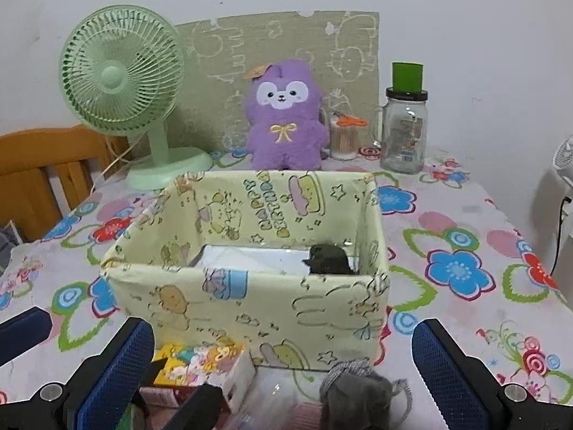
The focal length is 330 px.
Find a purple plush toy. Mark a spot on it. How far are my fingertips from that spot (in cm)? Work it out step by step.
Where the fingertips would meet: at (285, 321), depth ≈ 12.9 cm
Purple plush toy: at (283, 101), depth ≈ 54.0 cm
Forward = object depth − fingertip depth = 54.0 − 12.9 = 41.1 cm
Right of the fingertips ≈ 0.1 cm
Down from the fingertips ≈ -25.4 cm
Straight-line distance = √(forward² + right² + down²) = √(41.1² + 0.1² + (-25.4)²) = 48.3 cm
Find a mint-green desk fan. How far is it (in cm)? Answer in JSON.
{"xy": [123, 59], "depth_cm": 39.9}
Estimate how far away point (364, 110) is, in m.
0.630
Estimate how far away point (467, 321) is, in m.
0.262
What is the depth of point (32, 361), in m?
0.241
